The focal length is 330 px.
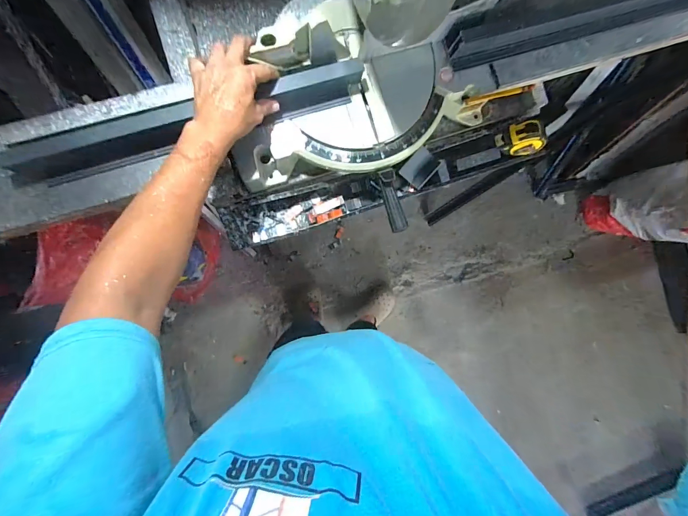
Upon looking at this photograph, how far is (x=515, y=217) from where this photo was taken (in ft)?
5.045

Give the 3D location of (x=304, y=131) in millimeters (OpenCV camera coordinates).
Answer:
(-63, -202, 527)

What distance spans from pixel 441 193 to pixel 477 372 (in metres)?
0.850

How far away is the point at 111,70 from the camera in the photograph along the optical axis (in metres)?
0.697

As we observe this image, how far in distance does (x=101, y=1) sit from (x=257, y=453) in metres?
0.731

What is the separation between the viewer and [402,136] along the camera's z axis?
1.794 ft

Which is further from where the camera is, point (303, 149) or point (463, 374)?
point (463, 374)

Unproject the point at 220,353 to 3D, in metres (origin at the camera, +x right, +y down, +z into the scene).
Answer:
(-0.504, 0.387, 1.345)

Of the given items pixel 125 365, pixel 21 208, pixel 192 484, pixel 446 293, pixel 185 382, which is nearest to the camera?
pixel 192 484

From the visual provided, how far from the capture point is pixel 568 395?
1443 mm

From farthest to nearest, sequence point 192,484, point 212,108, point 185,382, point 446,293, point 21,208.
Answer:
1. point 446,293
2. point 185,382
3. point 21,208
4. point 212,108
5. point 192,484

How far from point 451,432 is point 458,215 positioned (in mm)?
1298

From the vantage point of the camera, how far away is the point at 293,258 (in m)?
1.367

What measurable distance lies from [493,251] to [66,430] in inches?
61.84

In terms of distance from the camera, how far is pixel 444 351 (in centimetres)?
154.0

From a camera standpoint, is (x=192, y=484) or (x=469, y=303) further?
(x=469, y=303)

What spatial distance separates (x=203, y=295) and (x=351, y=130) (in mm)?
1035

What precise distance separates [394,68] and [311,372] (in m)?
0.492

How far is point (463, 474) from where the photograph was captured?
0.239 meters

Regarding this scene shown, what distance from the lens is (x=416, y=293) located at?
1.480 m

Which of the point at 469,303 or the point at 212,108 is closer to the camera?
the point at 212,108

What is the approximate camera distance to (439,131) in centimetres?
63.4

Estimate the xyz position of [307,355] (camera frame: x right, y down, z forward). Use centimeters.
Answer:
(-4.8, 12.6, 42.9)
